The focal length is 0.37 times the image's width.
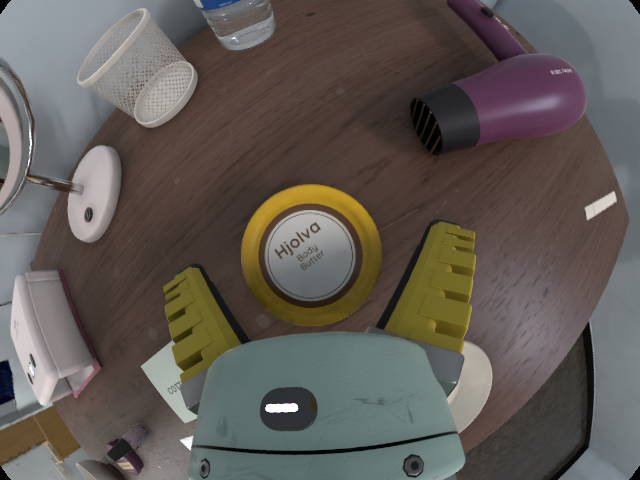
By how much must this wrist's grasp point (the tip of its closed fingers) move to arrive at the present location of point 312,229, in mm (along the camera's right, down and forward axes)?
(-1, -19, -4)

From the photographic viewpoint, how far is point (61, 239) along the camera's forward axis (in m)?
0.189

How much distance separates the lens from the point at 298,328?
0.533 feet

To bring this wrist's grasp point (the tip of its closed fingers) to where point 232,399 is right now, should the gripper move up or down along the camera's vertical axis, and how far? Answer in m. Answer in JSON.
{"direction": "down", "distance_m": 0.016}

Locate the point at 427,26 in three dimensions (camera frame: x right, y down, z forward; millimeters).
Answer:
(119, -237, 166)

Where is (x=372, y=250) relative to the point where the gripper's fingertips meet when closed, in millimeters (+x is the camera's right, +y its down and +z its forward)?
(27, -9, -8)

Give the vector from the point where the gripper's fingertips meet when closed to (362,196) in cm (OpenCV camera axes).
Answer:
(3.2, -4.5, 4.6)

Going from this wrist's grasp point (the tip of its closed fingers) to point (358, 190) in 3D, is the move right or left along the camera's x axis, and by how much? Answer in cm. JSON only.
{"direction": "right", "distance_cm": 3.0}

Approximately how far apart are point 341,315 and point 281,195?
65mm

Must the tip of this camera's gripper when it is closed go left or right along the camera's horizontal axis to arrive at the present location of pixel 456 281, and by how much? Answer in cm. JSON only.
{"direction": "right", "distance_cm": 4.7}

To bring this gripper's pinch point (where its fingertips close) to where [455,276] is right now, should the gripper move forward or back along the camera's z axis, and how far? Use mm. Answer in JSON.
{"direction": "back", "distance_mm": 48}

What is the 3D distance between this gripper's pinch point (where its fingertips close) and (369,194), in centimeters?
7.5

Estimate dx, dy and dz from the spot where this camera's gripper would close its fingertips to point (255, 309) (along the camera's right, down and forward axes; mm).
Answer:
(-45, 38, 48)

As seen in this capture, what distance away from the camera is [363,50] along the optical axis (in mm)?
169

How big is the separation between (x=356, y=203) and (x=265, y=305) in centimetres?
6.7

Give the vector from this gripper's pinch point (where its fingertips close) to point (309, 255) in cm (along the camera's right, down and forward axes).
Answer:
(-0.3, -0.6, -0.5)

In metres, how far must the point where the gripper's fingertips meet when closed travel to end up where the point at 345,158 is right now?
0.090

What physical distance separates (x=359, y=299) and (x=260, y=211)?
0.065 metres

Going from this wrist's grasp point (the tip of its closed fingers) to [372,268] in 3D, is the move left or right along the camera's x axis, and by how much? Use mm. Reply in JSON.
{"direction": "right", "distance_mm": 27}

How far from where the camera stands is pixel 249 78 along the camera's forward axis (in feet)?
0.572
